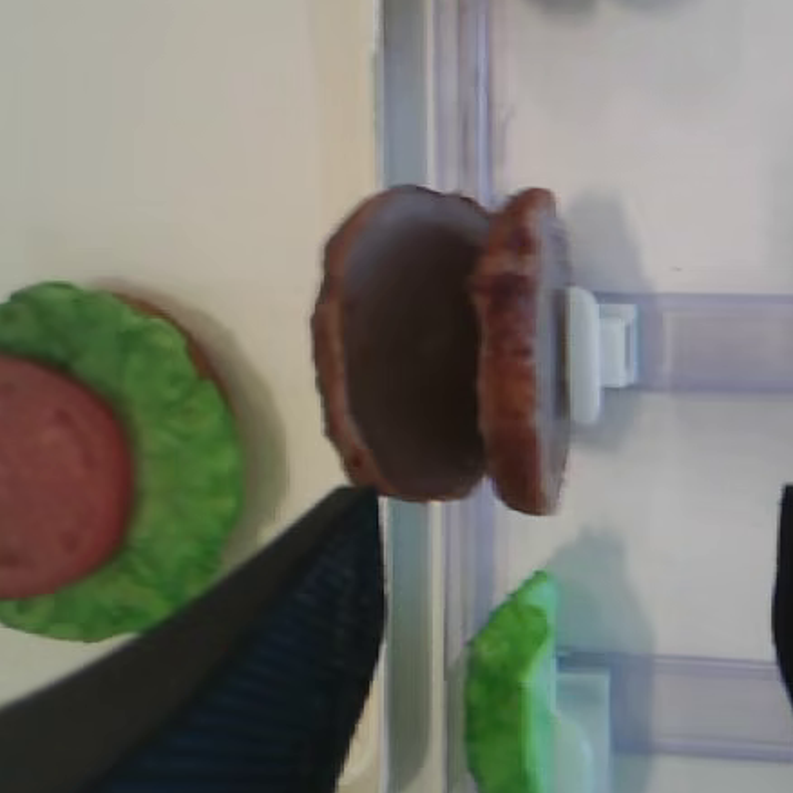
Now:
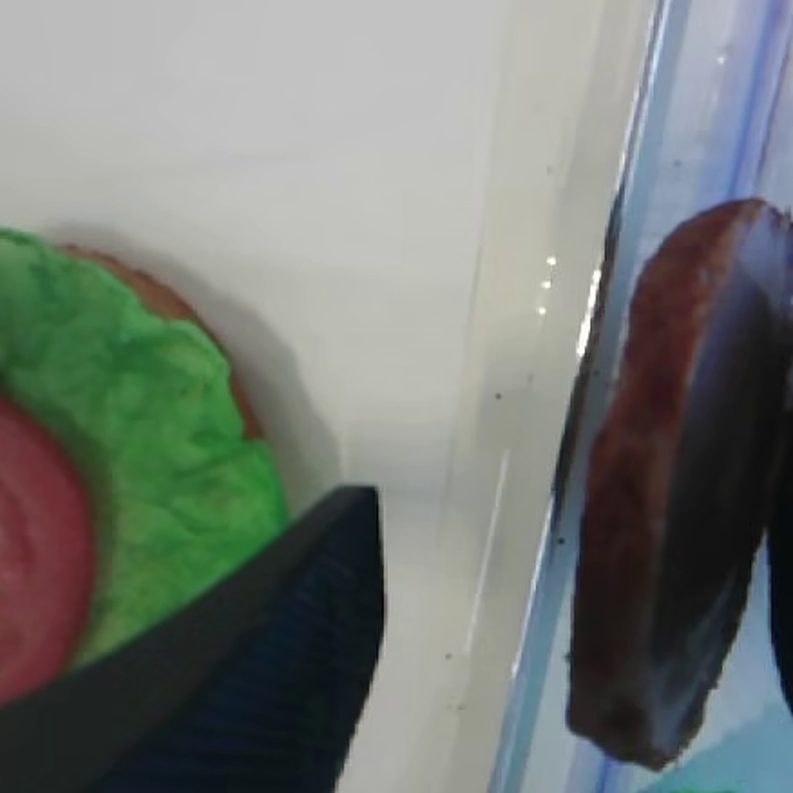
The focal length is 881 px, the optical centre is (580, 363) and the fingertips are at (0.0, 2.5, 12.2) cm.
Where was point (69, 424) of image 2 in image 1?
[106, 387]
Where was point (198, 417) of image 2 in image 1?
[170, 369]
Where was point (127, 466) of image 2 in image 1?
[139, 406]
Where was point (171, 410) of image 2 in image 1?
[157, 368]
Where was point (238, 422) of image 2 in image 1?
[193, 370]
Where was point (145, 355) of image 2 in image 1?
[138, 339]
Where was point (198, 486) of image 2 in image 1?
[179, 412]
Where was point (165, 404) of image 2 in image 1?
[153, 366]
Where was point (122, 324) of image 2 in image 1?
[121, 323]
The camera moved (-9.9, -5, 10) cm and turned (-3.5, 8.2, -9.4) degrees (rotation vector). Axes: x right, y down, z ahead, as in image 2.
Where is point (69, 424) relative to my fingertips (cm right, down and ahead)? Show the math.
Match in image 1: (106, 387)
Lens distortion: small
Without the rotation = (106, 387) rotated by (3.5, -8.2, 9.4) degrees = (-65, 237)
Shift in y = 237 - 424 = -187 px
Pixels from centre = 237 - 363 = -126 px
Depth = (focal length * move down - pixels from centre * move ahead) / shift = (881 * (-5) - (-126) * 10) / (-187) = (-4405 - (-1260)) / (-187) = -3145 / (-187) = 16.8 cm
Right of the camera ≈ -9.6 cm
Down from the camera ≈ 1.1 cm
Offset = (right, down, depth) - fingertips = (-9.6, 1.1, 16.8) - (0.0, 2.5, 12.2) = (-9.6, -1.4, 4.6) cm
Would closing now pinch that exact spot? no
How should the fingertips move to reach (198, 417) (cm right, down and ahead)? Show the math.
Match in image 1: (170, 369)
Lens distortion: small
Without the rotation = (170, 369) rotated by (3.5, -8.2, 9.4) degrees = (13, 230)
Shift in y = 230 - 417 = -187 px
Pixels from centre = 230 - 363 = -133 px
Depth = (focal length * move down - pixels from centre * move ahead) / shift = (881 * (-5) - (-133) * 10) / (-187) = (-4405 - (-1330)) / (-187) = -3075 / (-187) = 16.4 cm
Right of the camera = (x - centre x) * depth / focal length = (198 - 580) * 16.4 / 881 = -7.1 cm
Down from the camera = (y - centre y) * depth / focal length = (417 - 363) * 16.4 / 881 = 1.0 cm
Offset = (right, down, depth) - fingertips = (-7.1, 1.0, 16.4) - (0.0, 2.5, 12.2) = (-7.1, -1.5, 4.2) cm
Would closing now pinch that exact spot? no
